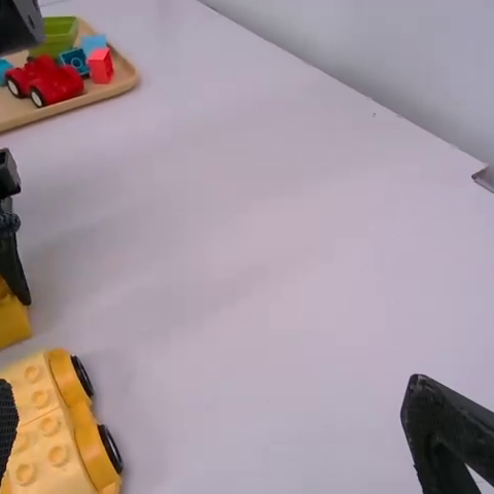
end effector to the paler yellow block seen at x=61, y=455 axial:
61 millimetres
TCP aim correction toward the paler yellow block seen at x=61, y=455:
70 millimetres left, 100 millimetres down
